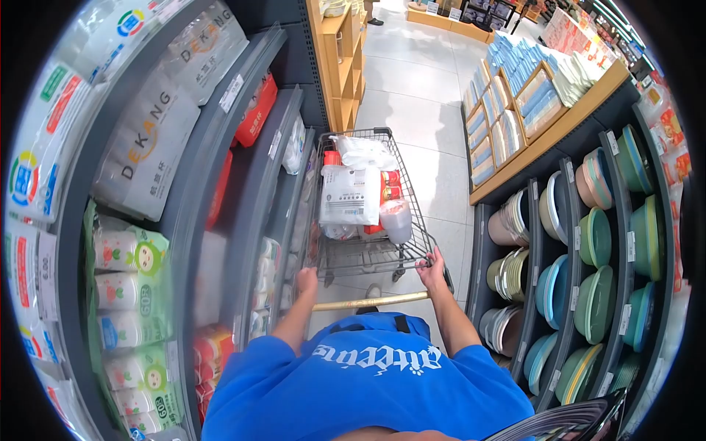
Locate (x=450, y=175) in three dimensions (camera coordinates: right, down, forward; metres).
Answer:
(0.854, -0.459, 1.790)

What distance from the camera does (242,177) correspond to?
0.740m

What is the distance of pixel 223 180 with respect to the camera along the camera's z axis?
674 millimetres

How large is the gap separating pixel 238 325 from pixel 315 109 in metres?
0.952

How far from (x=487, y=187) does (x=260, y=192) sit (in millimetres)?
1511

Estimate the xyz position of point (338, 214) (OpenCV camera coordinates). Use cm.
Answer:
(-5.6, -6.2, 100.6)

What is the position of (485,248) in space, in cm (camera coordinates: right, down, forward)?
(102.9, 14.7, 151.0)

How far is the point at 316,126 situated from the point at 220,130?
0.750 m

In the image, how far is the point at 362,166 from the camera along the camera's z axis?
3.147ft

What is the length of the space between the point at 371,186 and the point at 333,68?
21.51 inches

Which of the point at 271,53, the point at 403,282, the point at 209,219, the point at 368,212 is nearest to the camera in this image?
the point at 271,53

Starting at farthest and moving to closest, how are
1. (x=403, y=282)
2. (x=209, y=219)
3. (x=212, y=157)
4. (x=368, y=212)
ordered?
(x=403, y=282), (x=368, y=212), (x=209, y=219), (x=212, y=157)

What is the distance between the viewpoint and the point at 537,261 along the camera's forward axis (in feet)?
3.001

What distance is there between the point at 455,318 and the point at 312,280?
445 millimetres

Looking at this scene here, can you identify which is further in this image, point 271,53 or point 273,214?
point 273,214

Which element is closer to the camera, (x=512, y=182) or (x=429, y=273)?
(x=429, y=273)

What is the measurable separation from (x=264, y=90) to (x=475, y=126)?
1.747 meters

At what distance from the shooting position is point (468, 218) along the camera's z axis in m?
1.726

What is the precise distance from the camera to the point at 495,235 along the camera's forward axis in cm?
139.8

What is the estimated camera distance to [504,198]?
1.307 m

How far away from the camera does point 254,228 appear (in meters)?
0.655

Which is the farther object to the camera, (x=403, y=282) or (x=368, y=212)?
(x=403, y=282)

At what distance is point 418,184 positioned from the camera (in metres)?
1.812
